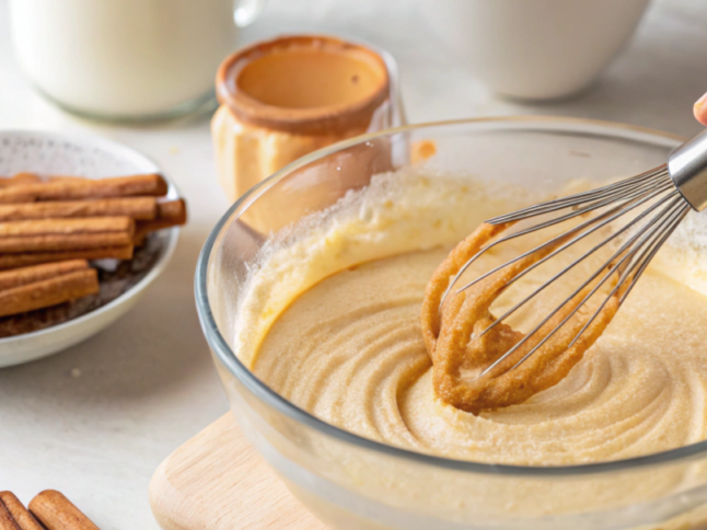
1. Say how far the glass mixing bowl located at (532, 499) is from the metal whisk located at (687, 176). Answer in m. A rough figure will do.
0.13 meters
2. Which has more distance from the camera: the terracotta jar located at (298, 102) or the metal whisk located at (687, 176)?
the terracotta jar
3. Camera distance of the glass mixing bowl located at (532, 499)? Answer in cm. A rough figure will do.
56 centimeters
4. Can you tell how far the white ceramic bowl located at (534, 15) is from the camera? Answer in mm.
852 millimeters
